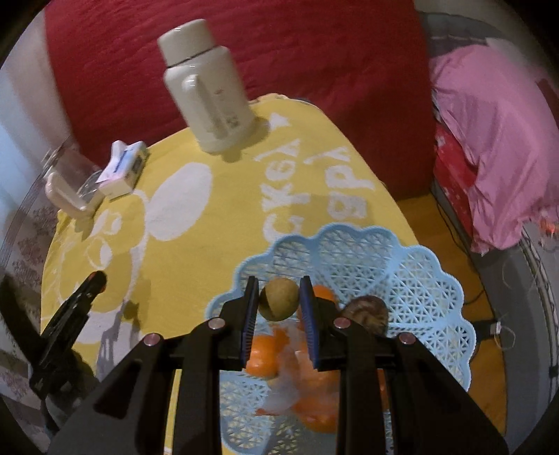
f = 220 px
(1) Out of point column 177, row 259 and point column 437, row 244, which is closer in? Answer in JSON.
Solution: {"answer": "point column 177, row 259"}
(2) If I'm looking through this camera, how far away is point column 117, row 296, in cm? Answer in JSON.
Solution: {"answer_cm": 24.8}
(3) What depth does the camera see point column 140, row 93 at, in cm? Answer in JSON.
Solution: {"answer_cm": 62.6}
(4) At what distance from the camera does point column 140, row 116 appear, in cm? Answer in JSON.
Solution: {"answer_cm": 69.3}
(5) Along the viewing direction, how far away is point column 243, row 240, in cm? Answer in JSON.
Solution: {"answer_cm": 25.2}
